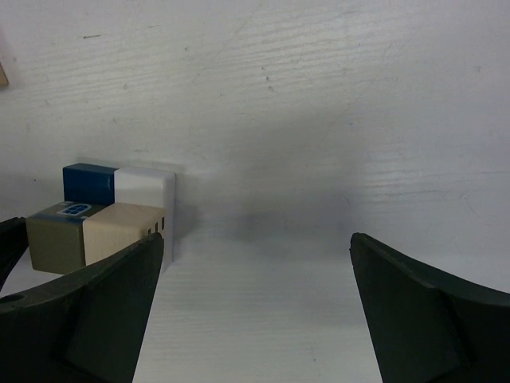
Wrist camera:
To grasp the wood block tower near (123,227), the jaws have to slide left.
